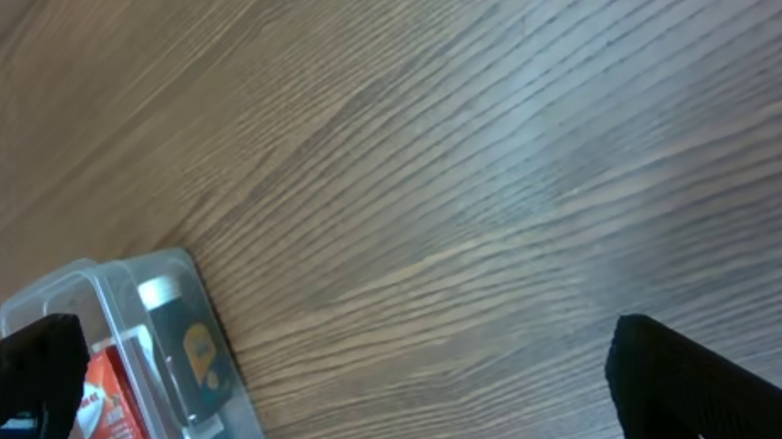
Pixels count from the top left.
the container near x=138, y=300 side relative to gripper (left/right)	Left
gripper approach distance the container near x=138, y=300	10 in
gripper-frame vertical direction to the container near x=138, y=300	Down
